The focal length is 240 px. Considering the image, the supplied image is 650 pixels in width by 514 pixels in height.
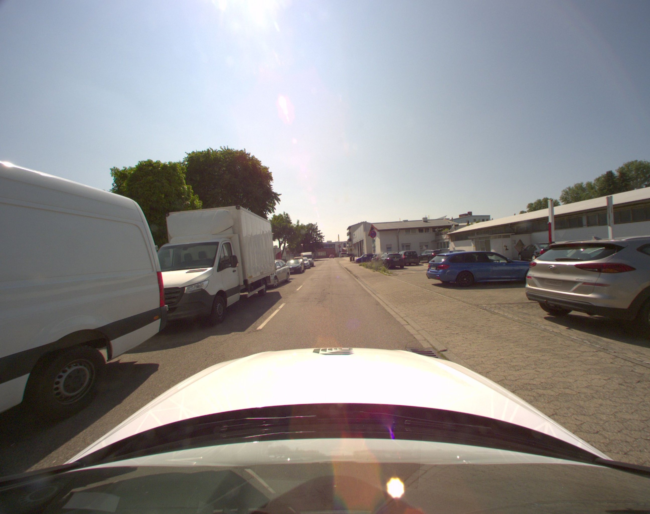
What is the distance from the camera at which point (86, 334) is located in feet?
9.37

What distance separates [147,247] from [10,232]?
166 centimetres

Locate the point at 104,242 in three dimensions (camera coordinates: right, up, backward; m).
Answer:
(-2.93, 0.17, -3.16)

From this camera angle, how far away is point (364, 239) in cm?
6119

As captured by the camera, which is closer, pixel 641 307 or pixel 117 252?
pixel 117 252

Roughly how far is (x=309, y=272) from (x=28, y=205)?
21.1 m

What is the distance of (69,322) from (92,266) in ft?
2.27

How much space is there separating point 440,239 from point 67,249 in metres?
43.6

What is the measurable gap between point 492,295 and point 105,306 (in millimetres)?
9173

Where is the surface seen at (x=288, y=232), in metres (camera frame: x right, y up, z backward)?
(-7.42, 4.02, -43.59)

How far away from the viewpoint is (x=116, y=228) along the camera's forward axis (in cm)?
345

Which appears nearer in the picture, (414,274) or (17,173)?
(17,173)

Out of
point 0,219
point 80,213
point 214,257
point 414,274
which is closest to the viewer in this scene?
point 0,219

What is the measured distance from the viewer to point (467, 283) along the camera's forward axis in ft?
32.1

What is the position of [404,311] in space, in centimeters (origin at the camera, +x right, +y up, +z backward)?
(199, -146, -650)

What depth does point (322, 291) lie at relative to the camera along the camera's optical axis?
10.5m

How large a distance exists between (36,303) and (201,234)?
449 cm

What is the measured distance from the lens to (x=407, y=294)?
339 inches

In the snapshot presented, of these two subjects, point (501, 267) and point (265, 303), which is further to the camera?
point (501, 267)

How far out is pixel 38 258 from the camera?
241cm

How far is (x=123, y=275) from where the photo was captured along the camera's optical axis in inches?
132

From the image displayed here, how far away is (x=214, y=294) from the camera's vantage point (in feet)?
19.1

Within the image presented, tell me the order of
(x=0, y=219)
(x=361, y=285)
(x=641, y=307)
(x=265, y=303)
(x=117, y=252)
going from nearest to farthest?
1. (x=0, y=219)
2. (x=117, y=252)
3. (x=641, y=307)
4. (x=265, y=303)
5. (x=361, y=285)
